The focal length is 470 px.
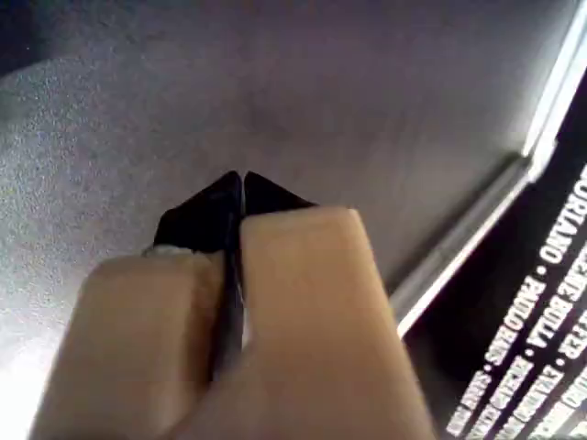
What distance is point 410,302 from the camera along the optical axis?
19.00 inches

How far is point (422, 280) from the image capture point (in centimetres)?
48.4

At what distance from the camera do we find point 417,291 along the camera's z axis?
1.588 feet

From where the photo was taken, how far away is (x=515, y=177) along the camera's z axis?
0.512 m

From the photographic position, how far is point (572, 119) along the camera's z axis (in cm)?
55.4
